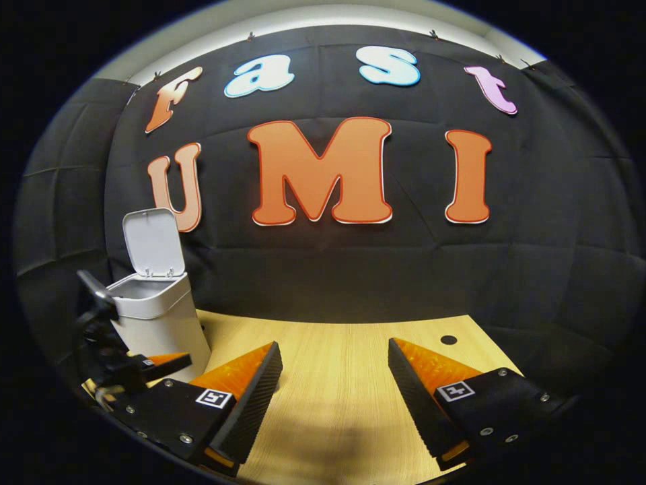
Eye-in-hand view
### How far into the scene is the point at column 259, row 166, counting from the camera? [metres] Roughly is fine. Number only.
0.51

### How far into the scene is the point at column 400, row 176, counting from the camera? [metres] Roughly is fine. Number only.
0.48

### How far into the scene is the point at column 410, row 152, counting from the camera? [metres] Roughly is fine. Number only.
0.45

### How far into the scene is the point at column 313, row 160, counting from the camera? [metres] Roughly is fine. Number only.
0.48

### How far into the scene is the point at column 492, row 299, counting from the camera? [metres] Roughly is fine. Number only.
0.56

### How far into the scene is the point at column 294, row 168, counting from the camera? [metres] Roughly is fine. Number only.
0.49

